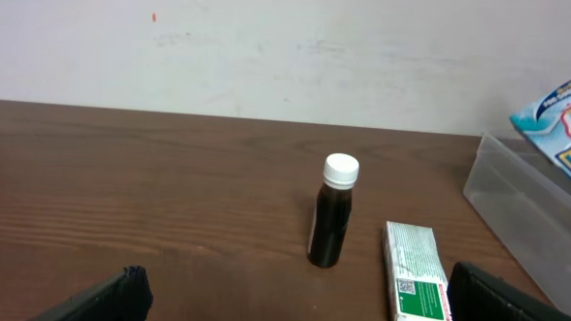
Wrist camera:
Relative to the gripper, the bottle is on the right.
The lateral offset of the white cap from the gripper fingertips is 0.043 meters to the right.
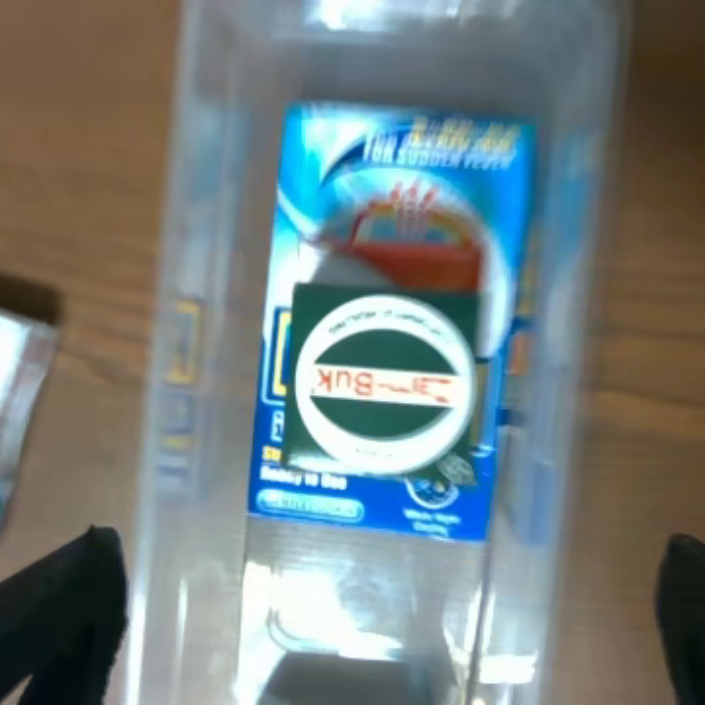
Relative to the gripper, the container seen at <292, 613> is on the left.
